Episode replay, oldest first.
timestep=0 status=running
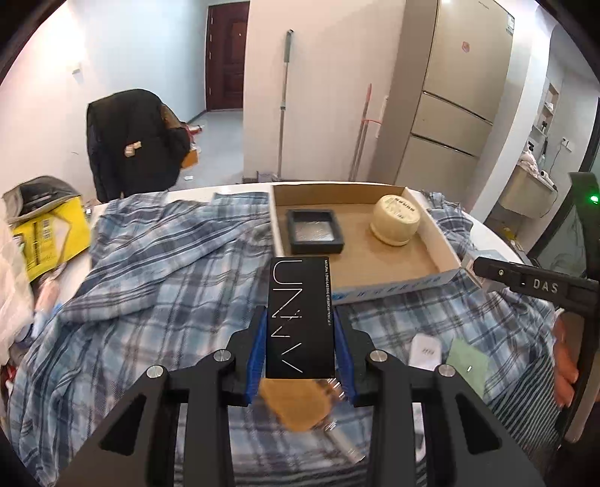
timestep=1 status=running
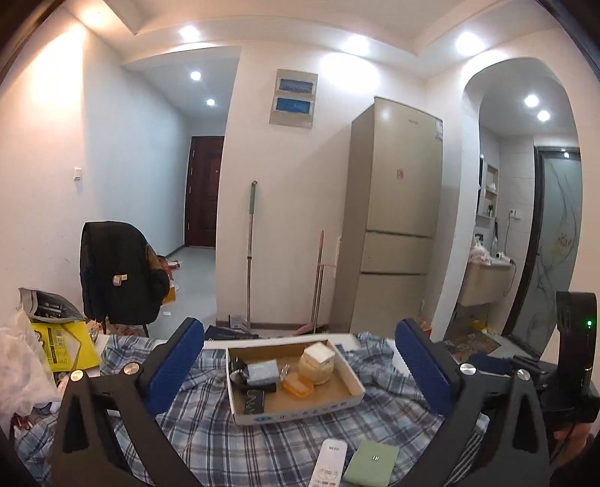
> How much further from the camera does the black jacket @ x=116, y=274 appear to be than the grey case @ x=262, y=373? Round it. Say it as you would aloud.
seventy centimetres
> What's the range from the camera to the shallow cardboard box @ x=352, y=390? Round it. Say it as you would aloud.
forty centimetres
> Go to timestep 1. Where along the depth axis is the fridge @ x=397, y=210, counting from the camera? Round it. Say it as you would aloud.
one hundred twenty-seven centimetres
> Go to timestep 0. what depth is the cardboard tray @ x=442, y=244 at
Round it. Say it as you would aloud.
thirty centimetres
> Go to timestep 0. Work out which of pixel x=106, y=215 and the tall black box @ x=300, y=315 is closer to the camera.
the tall black box @ x=300, y=315
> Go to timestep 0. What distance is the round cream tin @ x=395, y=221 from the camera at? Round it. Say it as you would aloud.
thirty centimetres
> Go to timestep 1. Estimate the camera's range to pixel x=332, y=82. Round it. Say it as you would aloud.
one hundred forty-eight centimetres
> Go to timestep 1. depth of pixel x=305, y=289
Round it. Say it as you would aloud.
one hundred eighty-four centimetres
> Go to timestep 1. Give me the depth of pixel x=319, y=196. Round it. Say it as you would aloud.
one hundred sixty-nine centimetres
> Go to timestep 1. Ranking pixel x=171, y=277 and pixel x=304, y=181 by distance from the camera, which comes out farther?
pixel x=171, y=277
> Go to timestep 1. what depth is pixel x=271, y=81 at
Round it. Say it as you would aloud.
one hundred forty-two centimetres
